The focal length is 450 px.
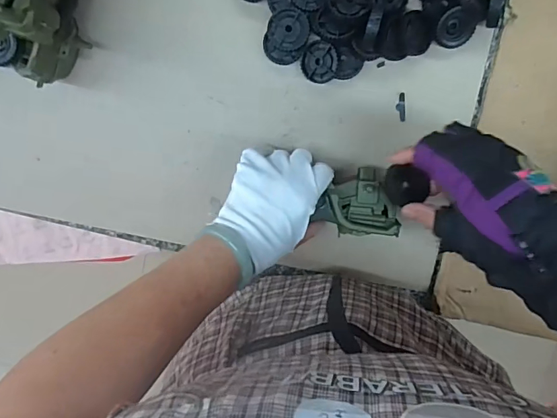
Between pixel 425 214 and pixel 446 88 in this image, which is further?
pixel 446 88

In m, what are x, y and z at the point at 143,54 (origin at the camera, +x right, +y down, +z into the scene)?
(-0.153, -0.176, 0.505)

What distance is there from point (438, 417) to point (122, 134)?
45.7 centimetres

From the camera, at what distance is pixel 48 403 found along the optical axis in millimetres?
271

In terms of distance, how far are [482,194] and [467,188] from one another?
1.1cm

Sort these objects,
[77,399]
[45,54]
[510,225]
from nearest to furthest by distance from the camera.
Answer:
1. [77,399]
2. [510,225]
3. [45,54]

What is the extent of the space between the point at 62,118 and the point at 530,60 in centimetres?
53.0

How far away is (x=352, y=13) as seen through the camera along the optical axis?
0.453m

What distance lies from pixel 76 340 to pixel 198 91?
307 millimetres

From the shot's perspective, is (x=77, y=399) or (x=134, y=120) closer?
(x=77, y=399)

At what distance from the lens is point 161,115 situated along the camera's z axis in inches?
20.48

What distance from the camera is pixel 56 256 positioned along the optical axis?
0.824m

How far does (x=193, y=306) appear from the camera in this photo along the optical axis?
368mm

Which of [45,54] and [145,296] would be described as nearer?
[145,296]

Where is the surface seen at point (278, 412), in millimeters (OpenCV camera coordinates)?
(0, 86, 195)

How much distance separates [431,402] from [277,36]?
39.3cm

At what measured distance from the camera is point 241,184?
431 millimetres

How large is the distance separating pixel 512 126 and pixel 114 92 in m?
0.449

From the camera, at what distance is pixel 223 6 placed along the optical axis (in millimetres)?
482

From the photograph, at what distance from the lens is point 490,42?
19.03 inches

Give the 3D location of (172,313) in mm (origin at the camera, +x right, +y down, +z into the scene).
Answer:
(-82, 80, 350)

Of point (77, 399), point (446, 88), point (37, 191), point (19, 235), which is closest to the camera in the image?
point (77, 399)

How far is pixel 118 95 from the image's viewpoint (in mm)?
520
